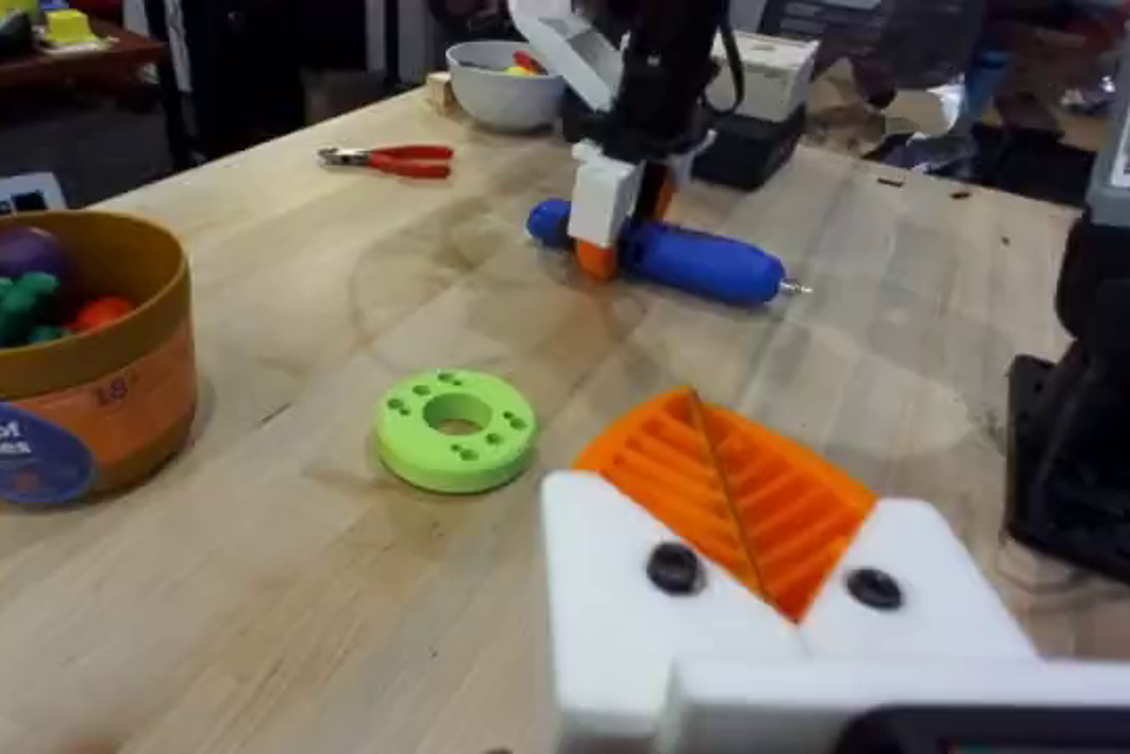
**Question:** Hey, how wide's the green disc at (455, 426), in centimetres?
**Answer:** 8.6 centimetres

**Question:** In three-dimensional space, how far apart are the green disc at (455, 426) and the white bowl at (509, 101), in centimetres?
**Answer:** 51.0 centimetres

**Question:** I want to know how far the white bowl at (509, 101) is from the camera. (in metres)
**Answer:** 0.825 metres

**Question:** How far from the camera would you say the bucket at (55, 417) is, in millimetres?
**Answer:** 335 millimetres

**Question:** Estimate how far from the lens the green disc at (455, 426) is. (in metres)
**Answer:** 0.438 metres

